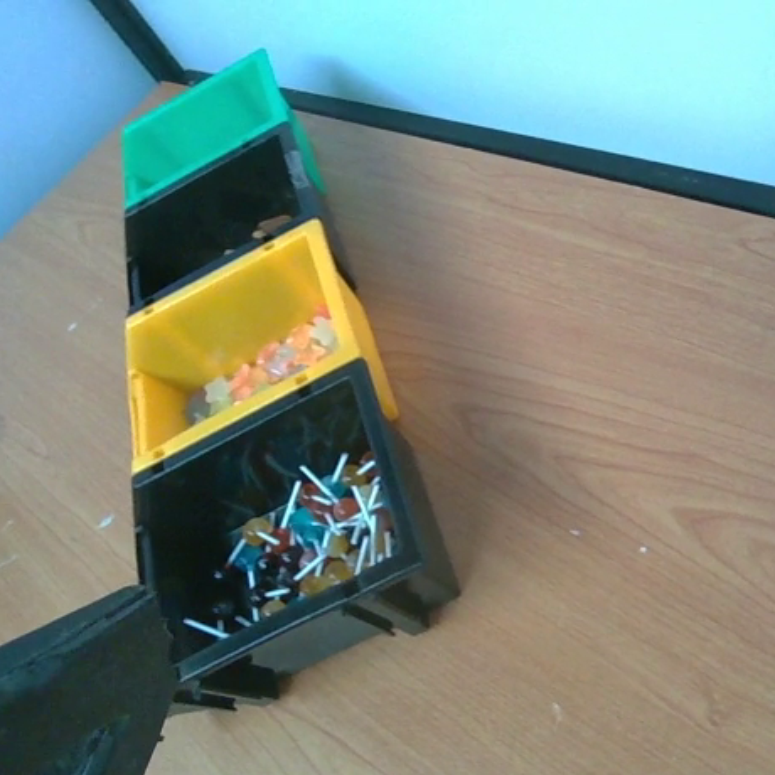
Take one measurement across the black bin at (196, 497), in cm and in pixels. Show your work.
True size: about 12.8 cm
Edges: (227, 426), (328, 654)
Size in the image = sqrt((328 - 227)^2 + (654 - 426)^2) = 249 px
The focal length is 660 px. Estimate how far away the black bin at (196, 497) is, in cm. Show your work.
Depth = focal length * true size / size in the image = 660 * 12.8 / 249 = 33.9 cm
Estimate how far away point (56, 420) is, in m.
0.52
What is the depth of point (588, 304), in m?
0.41
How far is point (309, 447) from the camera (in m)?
0.37
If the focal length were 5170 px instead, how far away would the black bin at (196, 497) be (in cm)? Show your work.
Depth = focal length * true size / size in the image = 5170 * 12.8 / 249 = 265.8 cm
